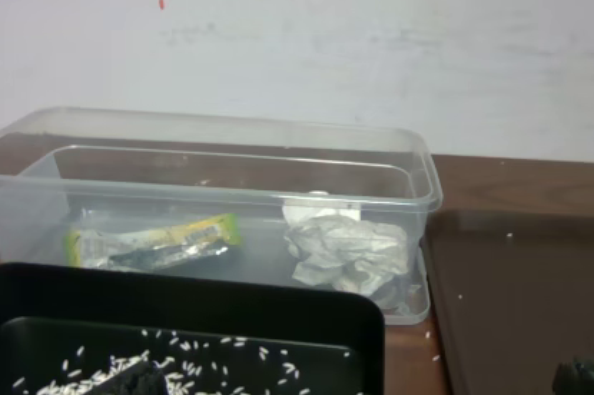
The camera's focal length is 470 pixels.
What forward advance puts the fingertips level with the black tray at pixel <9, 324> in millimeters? 179
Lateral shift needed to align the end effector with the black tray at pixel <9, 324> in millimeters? 238 left
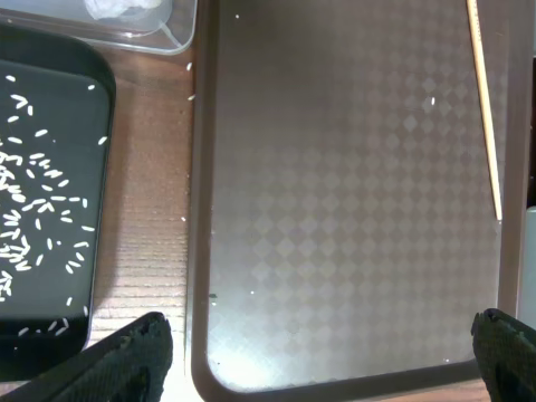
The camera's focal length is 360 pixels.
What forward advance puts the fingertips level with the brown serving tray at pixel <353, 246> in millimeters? 181
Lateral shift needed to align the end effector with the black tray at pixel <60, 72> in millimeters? 162 left
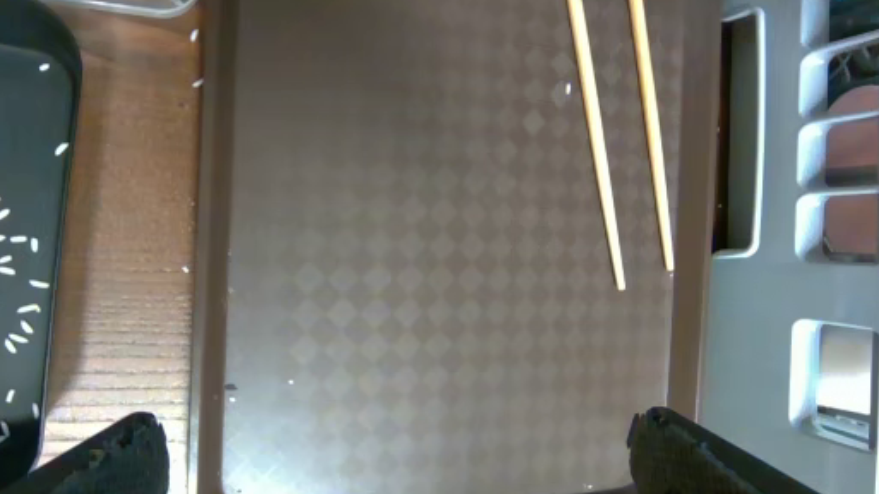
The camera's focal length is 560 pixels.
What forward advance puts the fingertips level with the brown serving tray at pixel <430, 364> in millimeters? 167
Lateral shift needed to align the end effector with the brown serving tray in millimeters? 19 right
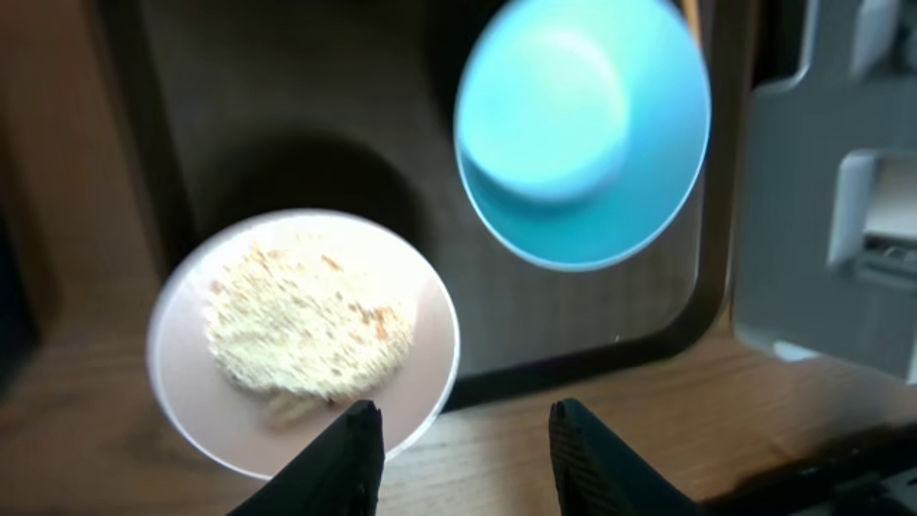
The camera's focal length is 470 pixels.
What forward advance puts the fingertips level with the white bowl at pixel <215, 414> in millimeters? 79
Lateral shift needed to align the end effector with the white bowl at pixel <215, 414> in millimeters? 106 left
